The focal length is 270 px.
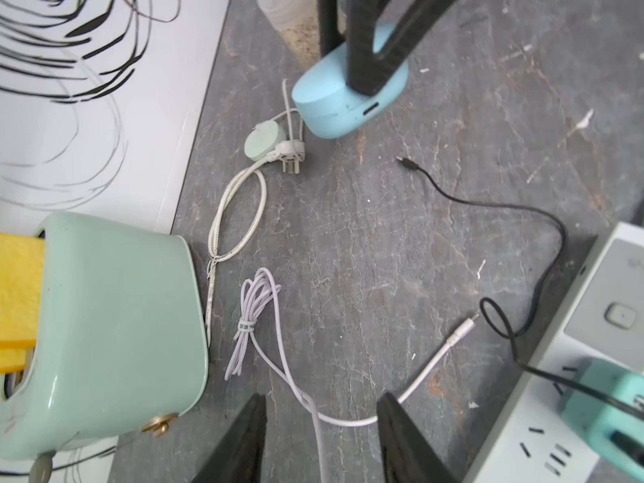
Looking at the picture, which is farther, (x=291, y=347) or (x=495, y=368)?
(x=291, y=347)

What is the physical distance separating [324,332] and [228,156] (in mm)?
297

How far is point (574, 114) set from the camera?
8.69 inches

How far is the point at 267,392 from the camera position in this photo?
0.31 meters

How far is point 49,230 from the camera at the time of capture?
279 millimetres

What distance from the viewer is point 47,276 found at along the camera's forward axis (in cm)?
25.7

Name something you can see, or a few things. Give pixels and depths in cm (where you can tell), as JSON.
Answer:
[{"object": "power strip", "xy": [606, 293], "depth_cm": 16.8}, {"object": "white cable", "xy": [430, 367]}, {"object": "teal charger", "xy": [626, 413], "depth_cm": 12.2}, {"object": "black cable", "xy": [407, 163]}]

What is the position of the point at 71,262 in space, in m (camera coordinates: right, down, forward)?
(-0.249, 0.019, 0.268)

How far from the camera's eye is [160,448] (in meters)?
0.37

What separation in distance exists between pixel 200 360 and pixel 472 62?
42.4 cm

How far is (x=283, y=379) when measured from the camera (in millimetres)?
299

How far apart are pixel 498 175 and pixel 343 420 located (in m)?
0.26

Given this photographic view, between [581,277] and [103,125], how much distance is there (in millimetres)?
584

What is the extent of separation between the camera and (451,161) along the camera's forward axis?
260 millimetres

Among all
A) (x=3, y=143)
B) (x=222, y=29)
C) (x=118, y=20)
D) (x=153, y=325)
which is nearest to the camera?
(x=153, y=325)

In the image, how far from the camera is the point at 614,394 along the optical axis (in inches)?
4.99

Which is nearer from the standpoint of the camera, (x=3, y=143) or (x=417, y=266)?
(x=417, y=266)

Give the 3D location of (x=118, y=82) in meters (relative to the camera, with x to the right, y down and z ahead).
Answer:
(-0.315, -0.231, 0.420)
